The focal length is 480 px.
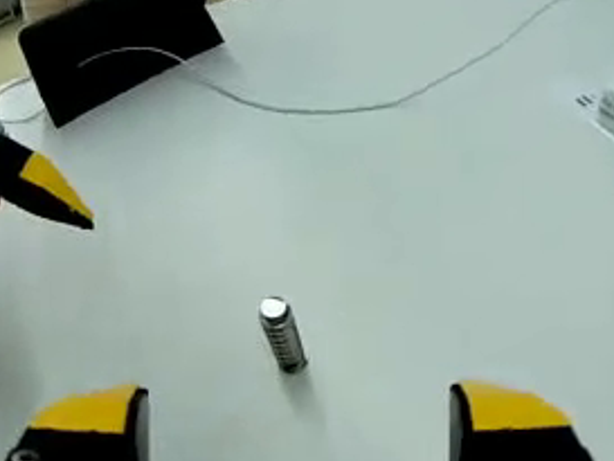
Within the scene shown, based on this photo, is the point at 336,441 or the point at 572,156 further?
the point at 572,156

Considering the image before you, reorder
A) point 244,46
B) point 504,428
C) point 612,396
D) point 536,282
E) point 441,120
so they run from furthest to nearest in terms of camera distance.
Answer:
point 244,46, point 441,120, point 536,282, point 612,396, point 504,428

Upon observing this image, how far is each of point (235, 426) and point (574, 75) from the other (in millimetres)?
434

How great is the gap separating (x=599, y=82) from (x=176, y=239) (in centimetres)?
41.9

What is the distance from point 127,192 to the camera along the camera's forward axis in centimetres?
37.1

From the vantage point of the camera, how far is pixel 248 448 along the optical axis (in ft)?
0.734

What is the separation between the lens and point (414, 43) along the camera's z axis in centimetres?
47.6

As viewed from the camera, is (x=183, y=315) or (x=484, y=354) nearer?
(x=484, y=354)

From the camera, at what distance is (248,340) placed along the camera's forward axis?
0.880 feet

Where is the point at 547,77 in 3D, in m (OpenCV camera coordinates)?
(0.239, -0.144, 0.406)

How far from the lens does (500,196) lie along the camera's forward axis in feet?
1.034

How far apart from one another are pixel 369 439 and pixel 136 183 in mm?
276

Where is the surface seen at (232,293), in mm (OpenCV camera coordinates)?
(-46, 40, 293)

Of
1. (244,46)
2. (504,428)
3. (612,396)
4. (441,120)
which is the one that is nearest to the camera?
(504,428)

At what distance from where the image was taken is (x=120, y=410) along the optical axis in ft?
0.313

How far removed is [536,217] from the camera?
0.298 metres

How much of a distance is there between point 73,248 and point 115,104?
210 mm

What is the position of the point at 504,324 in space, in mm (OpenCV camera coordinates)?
(112, 56, 250)

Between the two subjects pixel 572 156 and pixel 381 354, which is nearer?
pixel 381 354

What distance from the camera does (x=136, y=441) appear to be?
89mm

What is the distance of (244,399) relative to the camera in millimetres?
243

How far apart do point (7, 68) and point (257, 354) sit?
10.407ft

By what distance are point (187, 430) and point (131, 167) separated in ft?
0.807
